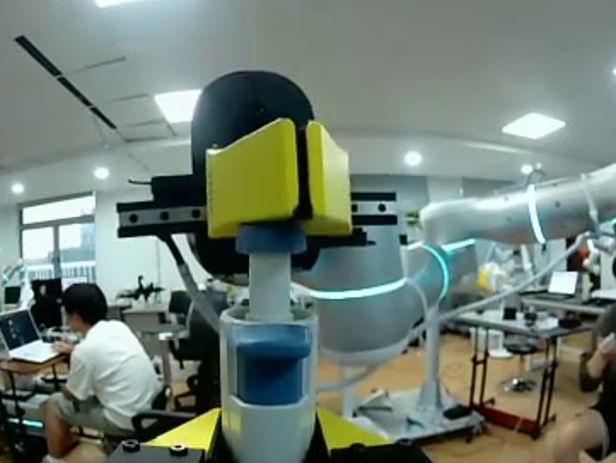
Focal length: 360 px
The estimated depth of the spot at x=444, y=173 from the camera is 230.8 inches.
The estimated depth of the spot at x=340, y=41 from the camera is 90.9 inches.
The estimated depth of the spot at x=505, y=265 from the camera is 184.8 inches.
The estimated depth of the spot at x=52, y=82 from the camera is 80.9 inches.
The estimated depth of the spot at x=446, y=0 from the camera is 69.7 inches.
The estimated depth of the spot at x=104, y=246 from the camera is 190.2 inches.
